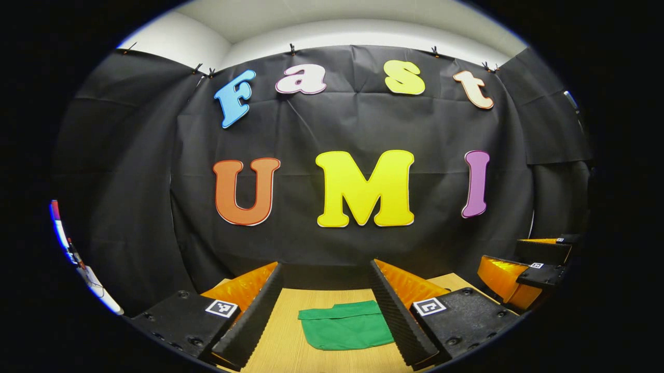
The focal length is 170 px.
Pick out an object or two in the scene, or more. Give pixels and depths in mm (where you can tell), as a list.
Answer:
- green shirt (345, 324)
- wooden table (291, 347)
- black cloth wall (363, 129): 548 mm

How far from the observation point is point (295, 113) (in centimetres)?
56.8

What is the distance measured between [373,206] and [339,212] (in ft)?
0.39

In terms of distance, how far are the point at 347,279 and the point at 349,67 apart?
101.7 centimetres

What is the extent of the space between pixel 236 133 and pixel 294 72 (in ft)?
1.37

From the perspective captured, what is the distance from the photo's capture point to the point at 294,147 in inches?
22.33

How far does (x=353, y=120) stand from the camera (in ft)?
1.80

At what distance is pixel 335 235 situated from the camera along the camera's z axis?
0.55m

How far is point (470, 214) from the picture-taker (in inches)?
17.96

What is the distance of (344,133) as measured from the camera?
551 mm

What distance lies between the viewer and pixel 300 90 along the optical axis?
564 millimetres

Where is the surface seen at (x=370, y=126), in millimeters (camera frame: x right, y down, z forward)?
(140, -255, 548)

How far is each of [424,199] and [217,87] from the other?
4.017 ft

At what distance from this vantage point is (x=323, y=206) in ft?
1.82

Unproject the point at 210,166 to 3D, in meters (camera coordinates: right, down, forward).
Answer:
(-0.542, -0.115, 0.598)
